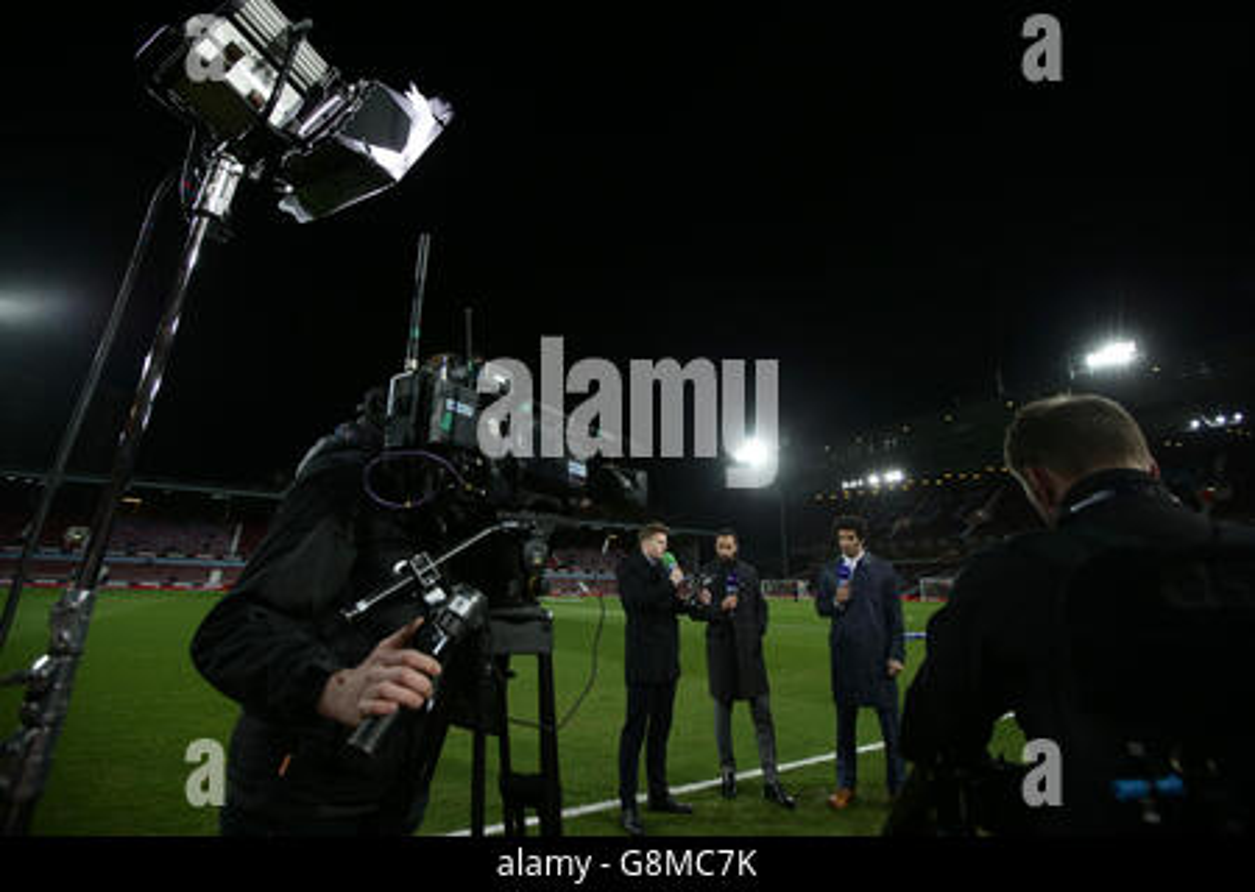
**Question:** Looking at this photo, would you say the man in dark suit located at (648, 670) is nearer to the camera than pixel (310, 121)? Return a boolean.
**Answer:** False

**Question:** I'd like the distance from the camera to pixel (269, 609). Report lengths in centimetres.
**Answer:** About 160.0 centimetres.

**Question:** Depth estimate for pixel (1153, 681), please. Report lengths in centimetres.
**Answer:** About 147.9 centimetres.

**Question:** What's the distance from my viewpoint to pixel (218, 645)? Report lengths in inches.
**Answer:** About 60.6 inches.

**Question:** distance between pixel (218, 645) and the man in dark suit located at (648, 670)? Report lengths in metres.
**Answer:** About 3.168 metres.

